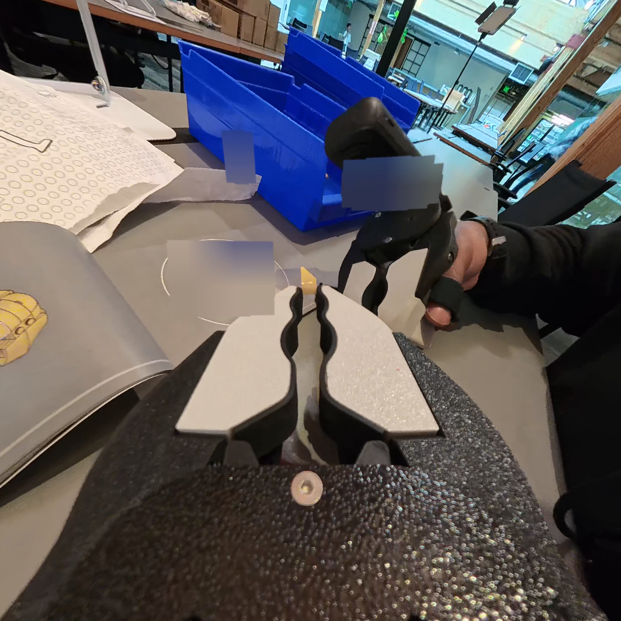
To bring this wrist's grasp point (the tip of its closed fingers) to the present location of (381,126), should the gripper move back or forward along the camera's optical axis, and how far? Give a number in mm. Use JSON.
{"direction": "forward", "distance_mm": 19}

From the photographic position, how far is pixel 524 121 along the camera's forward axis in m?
4.16

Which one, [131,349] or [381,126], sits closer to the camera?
[131,349]

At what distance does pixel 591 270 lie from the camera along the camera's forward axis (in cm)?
30.5

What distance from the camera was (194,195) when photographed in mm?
290

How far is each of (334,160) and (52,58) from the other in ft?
6.86

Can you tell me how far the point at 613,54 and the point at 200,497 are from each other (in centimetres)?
796.5

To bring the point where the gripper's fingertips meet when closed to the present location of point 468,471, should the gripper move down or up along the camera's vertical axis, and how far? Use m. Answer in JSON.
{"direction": "down", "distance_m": 0.045}

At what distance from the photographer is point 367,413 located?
0.07 meters

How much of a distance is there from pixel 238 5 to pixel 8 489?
2.85 m

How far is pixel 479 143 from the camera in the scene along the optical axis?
12.238 feet

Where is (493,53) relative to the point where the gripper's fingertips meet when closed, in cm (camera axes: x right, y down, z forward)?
(347.5, -487.3, 481.5)

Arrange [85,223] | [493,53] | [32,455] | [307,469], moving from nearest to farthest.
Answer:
[307,469]
[32,455]
[85,223]
[493,53]

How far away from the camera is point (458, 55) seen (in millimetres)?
4979

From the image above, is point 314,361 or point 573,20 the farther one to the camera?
point 573,20

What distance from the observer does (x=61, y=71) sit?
1394mm

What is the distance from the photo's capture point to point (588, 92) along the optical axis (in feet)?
15.12

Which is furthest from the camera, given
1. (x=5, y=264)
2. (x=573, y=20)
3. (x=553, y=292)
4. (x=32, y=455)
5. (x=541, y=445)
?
(x=573, y=20)

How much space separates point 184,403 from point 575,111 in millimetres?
7563

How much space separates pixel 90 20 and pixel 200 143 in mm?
163

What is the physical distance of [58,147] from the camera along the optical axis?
209 mm

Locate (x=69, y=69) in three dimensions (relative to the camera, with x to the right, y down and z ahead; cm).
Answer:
(-128.2, -128.5, 138.7)

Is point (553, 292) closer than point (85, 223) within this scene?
No

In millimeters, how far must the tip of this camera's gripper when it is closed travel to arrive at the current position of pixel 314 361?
84

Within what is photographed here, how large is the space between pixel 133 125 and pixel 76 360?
1.258 feet

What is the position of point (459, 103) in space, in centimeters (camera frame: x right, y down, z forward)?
(272.0, -377.5, 474.7)

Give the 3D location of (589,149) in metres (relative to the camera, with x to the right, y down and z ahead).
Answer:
(1.205, -0.695, 1.126)
